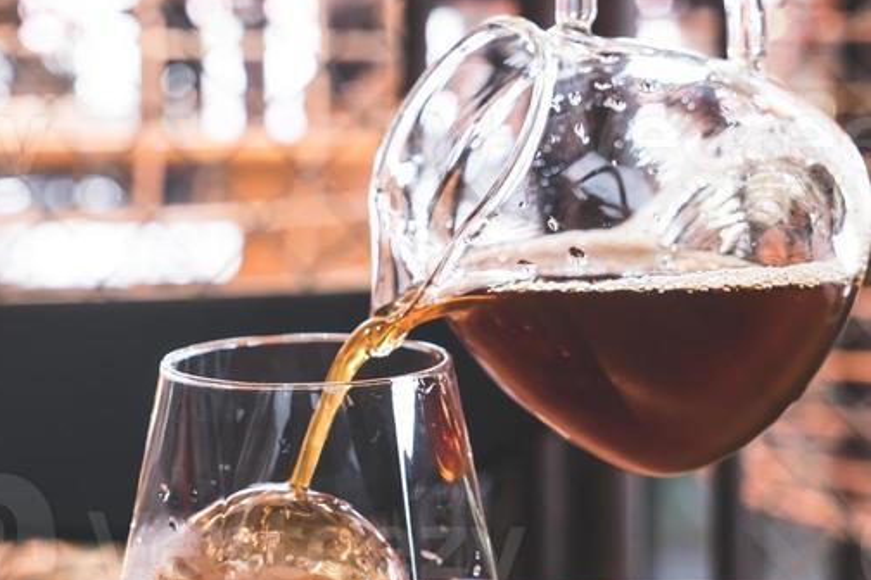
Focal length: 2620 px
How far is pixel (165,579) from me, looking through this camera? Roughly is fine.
56 cm

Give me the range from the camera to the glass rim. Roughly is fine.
55 cm

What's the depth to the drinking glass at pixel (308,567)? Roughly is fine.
54 cm

